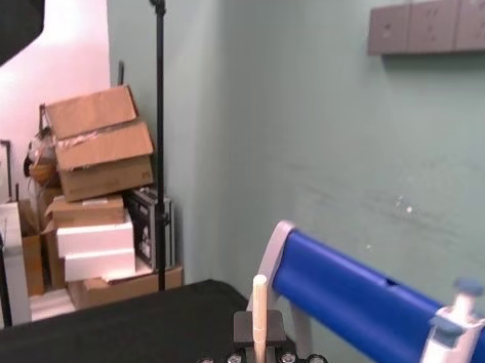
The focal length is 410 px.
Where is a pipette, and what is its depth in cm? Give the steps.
Position in the image: (445, 354)
Opposite edges: (425, 343), (470, 360)
Size in pixels = √((470 − 425)² + (360 − 343)²) = 48 px
Physical size ≈ 3.1 cm
Distance = focal length × physical size ÷ size in pixels = 410 × 3.1 ÷ 48 = 26.5 cm
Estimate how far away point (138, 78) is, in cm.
208.5
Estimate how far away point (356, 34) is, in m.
0.841
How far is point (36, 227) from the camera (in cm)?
226.4
